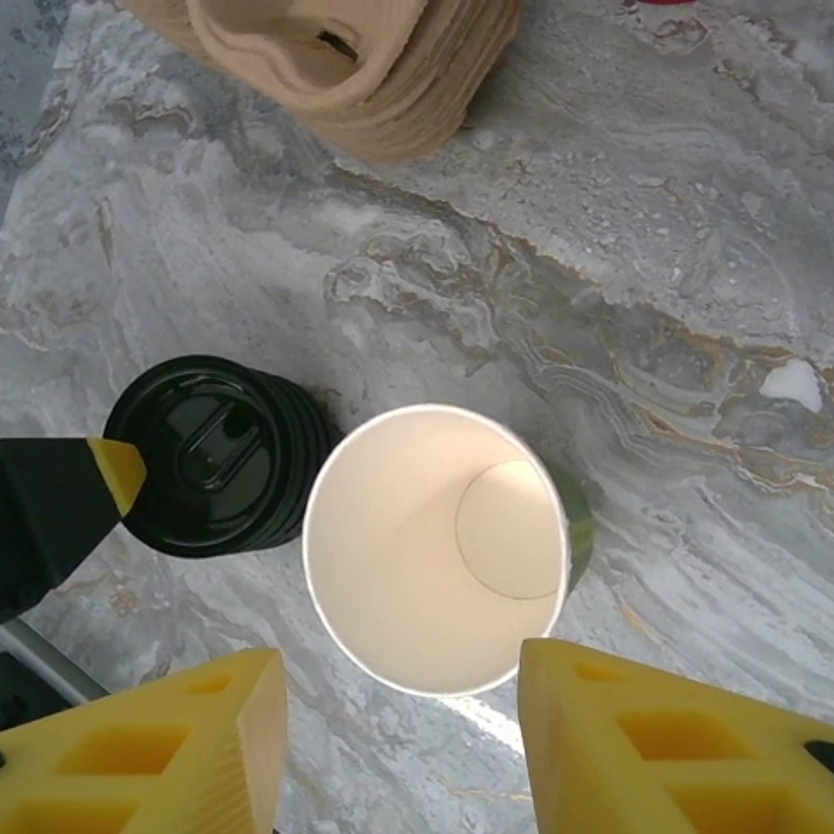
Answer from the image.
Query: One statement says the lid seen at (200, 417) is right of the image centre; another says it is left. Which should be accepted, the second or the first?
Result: The second
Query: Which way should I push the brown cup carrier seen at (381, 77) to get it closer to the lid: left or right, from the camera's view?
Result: Left
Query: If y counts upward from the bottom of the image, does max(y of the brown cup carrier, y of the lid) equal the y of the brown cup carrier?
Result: Yes
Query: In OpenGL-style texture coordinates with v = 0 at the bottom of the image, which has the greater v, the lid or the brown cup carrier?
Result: The brown cup carrier
